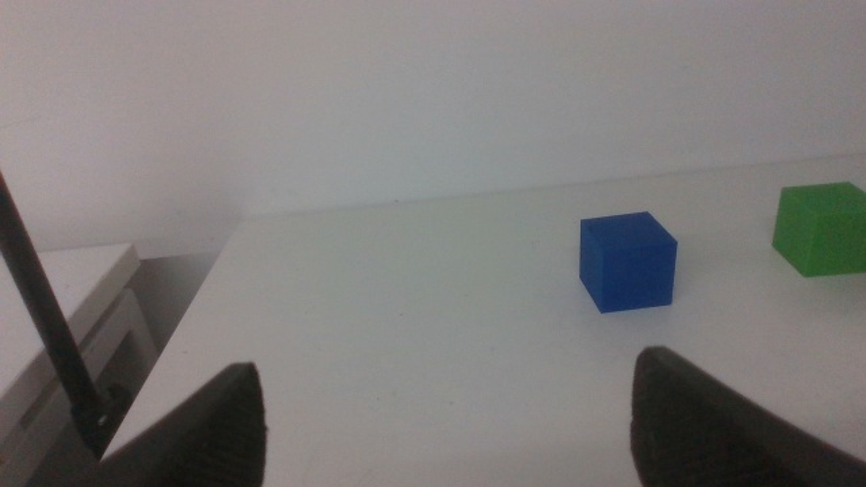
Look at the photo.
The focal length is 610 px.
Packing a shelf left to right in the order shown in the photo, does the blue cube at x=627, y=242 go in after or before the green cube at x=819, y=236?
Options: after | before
before
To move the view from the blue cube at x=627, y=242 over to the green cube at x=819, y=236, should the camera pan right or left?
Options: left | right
right
